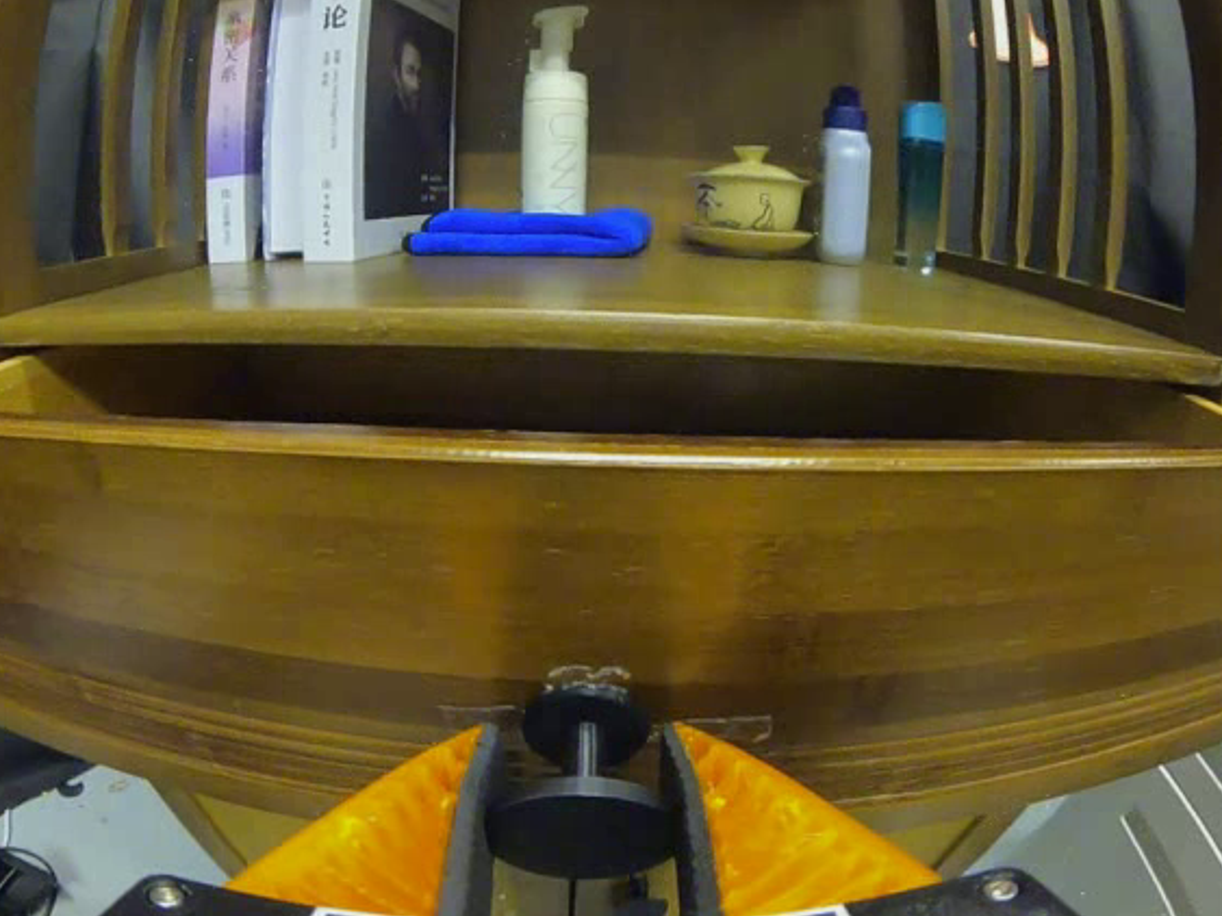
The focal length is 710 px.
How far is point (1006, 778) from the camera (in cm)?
14.8
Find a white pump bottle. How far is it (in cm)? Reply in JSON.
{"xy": [554, 90], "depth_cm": 41.6}
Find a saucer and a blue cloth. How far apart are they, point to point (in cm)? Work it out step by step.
Saucer: pixel (747, 242), depth ≈ 43.2 cm
Blue cloth: pixel (467, 231), depth ≈ 41.2 cm
Gap across the image ≈ 17.6 cm
Depth gap = 43.2 - 41.2 = 2.0 cm
Total distance = √(gap across the image² + depth gap²) = √(17.6² + 2.0²) = 17.7 cm
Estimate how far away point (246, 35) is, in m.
0.346
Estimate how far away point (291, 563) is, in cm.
13.5
